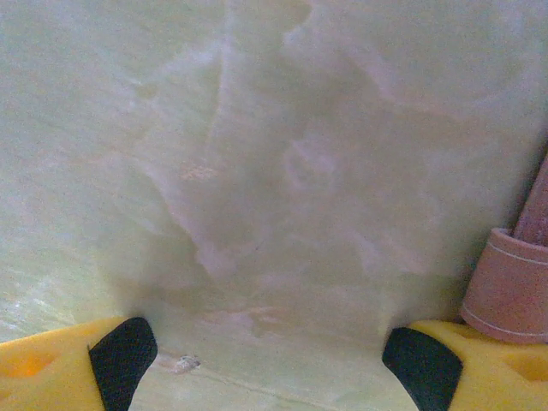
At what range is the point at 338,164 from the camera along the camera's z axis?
68 mm

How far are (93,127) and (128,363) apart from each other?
53 mm

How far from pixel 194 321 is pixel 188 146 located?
0.141ft

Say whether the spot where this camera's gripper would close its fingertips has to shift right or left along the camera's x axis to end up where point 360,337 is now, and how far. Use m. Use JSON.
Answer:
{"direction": "right", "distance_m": 0.020}

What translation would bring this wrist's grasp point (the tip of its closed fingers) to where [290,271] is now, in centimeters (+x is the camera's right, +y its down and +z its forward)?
(0.3, -1.5, -1.9)

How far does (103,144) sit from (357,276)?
62 millimetres

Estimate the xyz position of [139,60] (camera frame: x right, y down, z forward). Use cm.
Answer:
(-2.6, -2.8, 6.4)

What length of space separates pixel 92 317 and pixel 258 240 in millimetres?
48

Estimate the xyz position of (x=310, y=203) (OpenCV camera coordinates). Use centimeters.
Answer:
(0.8, 0.0, 7.1)

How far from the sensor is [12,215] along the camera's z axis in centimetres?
7.6

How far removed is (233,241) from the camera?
0.246ft

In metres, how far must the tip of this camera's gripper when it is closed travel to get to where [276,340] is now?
0.013

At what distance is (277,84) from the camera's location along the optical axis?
6.4 cm

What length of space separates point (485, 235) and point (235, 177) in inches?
2.15

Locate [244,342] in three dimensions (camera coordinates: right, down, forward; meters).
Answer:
(-0.007, 0.034, 0.084)

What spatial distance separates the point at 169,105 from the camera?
66 mm

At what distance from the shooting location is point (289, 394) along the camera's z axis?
0.290 feet

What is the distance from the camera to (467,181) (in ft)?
0.222

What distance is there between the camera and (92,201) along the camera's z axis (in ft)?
0.243

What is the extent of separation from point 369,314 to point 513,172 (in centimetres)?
4.3

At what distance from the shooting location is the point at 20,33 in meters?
0.064
